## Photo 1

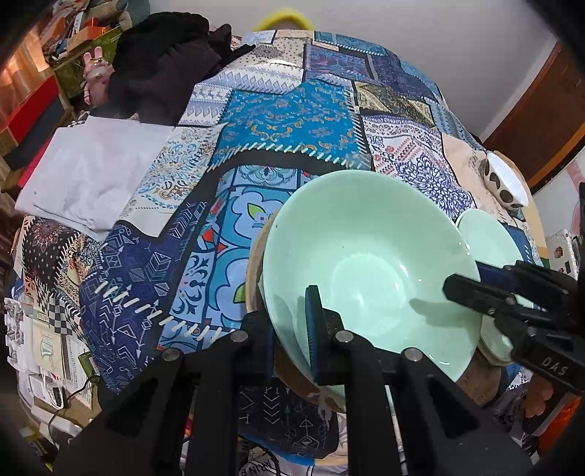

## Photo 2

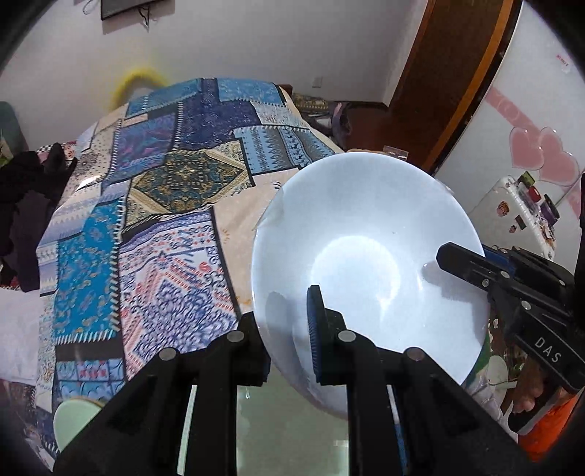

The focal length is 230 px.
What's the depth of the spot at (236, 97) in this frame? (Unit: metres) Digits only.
0.522

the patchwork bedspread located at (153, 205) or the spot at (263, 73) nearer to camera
patchwork bedspread located at (153, 205)

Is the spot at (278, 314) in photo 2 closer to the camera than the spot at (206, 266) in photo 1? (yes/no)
Yes.

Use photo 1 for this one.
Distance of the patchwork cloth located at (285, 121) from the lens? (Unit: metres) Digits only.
0.285

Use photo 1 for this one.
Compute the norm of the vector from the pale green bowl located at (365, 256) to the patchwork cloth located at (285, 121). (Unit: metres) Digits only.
0.225

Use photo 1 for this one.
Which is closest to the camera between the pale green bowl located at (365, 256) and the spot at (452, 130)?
pale green bowl located at (365, 256)

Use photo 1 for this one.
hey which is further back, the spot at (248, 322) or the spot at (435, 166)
spot at (435, 166)

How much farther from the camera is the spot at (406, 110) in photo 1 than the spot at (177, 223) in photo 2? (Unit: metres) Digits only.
0.099

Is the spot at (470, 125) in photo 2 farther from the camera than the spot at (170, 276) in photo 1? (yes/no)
Yes.

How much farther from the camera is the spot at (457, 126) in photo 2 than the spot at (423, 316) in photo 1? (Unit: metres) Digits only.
0.702

